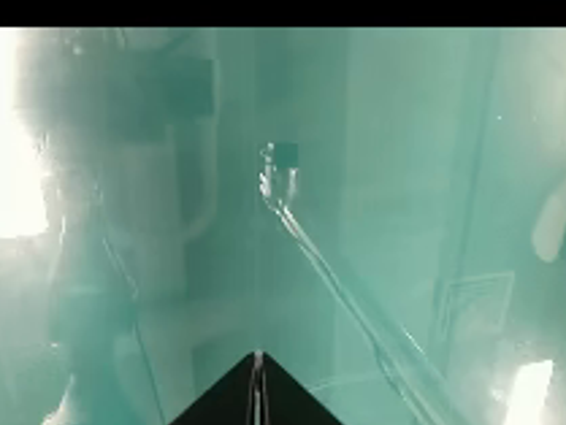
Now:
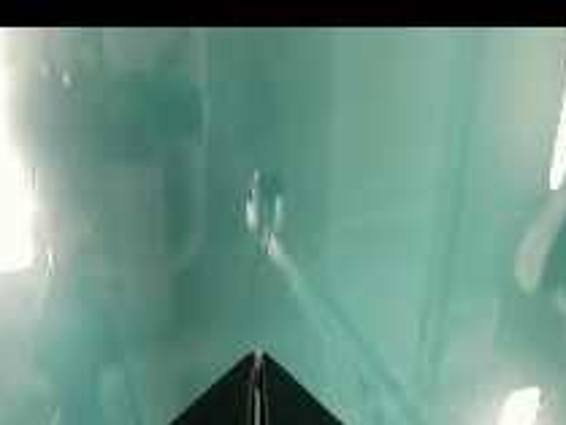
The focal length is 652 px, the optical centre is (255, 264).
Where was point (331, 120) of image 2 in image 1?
[347, 85]
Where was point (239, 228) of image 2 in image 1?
[253, 198]
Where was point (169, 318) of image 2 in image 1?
[182, 285]
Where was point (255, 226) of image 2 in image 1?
[269, 195]
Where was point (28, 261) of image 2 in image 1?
[43, 226]
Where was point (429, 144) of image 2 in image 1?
[448, 110]
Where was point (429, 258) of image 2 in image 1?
[445, 226]
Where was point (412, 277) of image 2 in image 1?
[428, 246]
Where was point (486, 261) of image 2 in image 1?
[504, 230]
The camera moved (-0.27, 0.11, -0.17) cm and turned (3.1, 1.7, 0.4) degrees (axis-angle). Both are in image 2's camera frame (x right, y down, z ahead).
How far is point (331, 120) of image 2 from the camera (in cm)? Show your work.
In image 1: (347, 85)
Lens distortion: small
With the camera's turn undone = (347, 85) rotated by (-3.1, -1.7, -0.4) degrees = (325, 122)
Disparity in x = 325 - 331 = -6 px, too small to triangulate
Depth: about 27.1 cm
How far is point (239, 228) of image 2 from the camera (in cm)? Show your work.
In image 1: (253, 198)
Lens distortion: small
With the camera's turn undone = (253, 198) rotated by (-3.1, -1.7, -0.4) degrees = (233, 234)
Disparity in x = 233 - 239 = -6 px, too small to triangulate
Depth: about 28.3 cm
